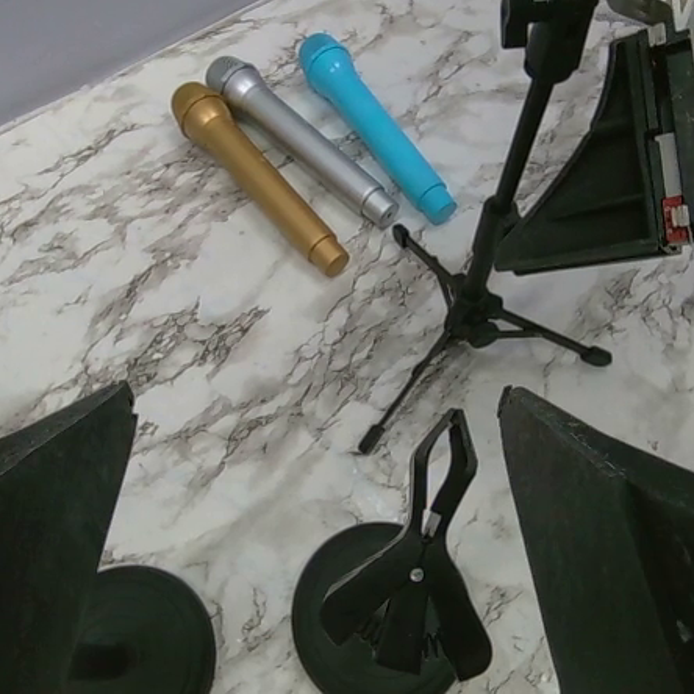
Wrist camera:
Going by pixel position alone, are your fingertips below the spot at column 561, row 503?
No.

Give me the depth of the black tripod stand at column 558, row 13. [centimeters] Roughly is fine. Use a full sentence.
Seen from the camera, the black tripod stand at column 558, row 13 lies at a depth of 23 cm.

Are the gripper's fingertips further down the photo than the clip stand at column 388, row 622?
No.

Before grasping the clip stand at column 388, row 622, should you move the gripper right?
yes

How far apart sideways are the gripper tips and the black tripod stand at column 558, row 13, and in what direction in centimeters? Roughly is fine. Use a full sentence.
Measured left/right from the fingertips, the black tripod stand at column 558, row 13 sits 9 cm to the right.

